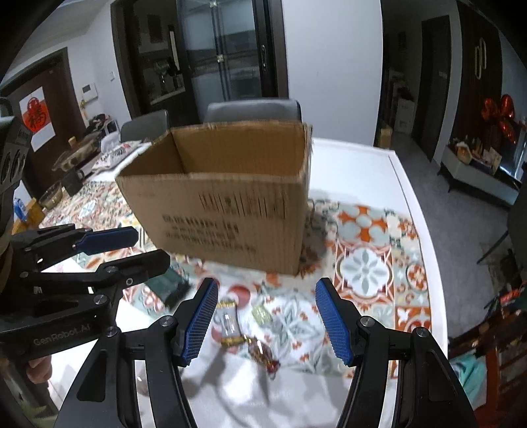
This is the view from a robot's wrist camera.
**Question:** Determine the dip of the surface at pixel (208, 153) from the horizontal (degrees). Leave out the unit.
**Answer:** 89

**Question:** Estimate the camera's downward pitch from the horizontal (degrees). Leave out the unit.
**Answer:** 43

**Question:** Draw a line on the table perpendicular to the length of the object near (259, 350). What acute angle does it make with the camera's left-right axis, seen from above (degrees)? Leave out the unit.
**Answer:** 37

